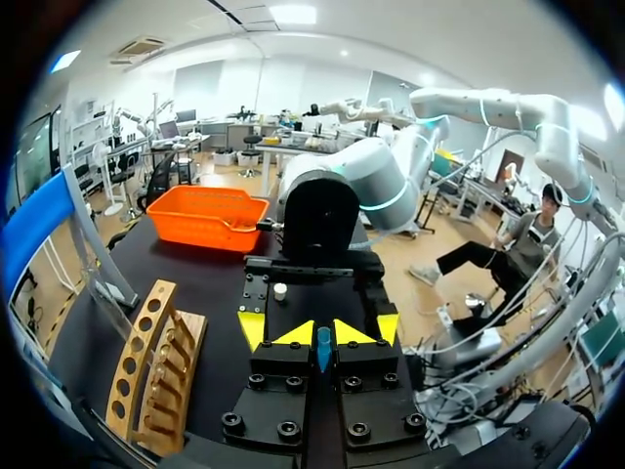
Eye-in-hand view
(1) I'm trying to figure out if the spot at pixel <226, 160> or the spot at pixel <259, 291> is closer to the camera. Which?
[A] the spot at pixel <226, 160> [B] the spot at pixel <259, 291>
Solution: [B]
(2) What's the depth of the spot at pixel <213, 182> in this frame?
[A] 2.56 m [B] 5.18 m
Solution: [A]
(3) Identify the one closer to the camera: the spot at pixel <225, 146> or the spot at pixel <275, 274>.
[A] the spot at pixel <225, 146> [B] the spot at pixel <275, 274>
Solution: [B]
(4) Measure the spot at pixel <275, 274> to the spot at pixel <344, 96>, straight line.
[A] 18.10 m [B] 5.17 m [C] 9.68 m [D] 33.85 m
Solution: [B]
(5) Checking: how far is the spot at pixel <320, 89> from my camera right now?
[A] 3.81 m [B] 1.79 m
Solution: [A]
